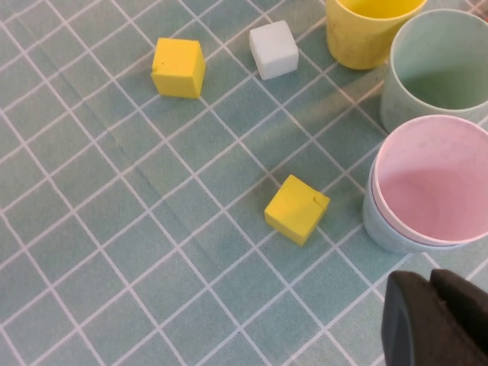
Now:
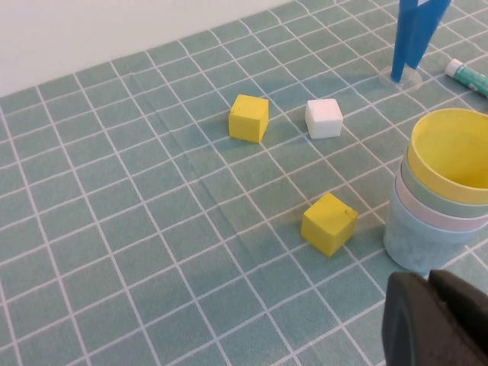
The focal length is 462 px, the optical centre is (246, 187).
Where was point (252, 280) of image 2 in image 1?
[218, 291]
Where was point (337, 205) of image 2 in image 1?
[303, 192]
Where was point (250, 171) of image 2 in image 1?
[194, 143]
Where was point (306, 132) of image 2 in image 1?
[255, 70]
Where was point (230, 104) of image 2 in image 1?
[152, 43]
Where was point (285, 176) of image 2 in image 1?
[238, 142]
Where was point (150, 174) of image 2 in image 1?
[73, 169]
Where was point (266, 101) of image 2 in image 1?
[196, 40]
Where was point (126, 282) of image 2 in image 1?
[77, 319]
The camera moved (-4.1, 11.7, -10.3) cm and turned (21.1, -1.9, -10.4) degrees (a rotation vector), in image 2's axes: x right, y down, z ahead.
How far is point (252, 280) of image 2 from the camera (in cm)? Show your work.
Same point in image 1: (218, 291)
Lens distortion: small
Without the rotation = (218, 291) rotated by (-21.1, 1.9, 10.4) degrees = (191, 487)
Shift in y = 487 - 280 = 207 px
Pixels from centre = 487 - 187 = 300 px
Depth = (focal length * move down - pixels from centre * move ahead) / shift = (462 * 11.7 - 300 * (-10.3)) / 207 = (5405.4 - (-3090)) / 207 = 8495.4 / 207 = 41.0 cm
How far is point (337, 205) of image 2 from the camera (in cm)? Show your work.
Same point in image 1: (303, 192)
Lens distortion: small
Without the rotation = (303, 192) rotated by (-21.1, 1.9, 10.4) degrees = (306, 384)
Shift in y = 384 - 205 = 179 px
Pixels from centre = 384 - 187 = 197 px
Depth = (focal length * move down - pixels from centre * move ahead) / shift = (462 * 11.7 - 197 * (-10.3)) / 179 = (5405.4 - (-2029.1)) / 179 = 7434.5 / 179 = 41.5 cm
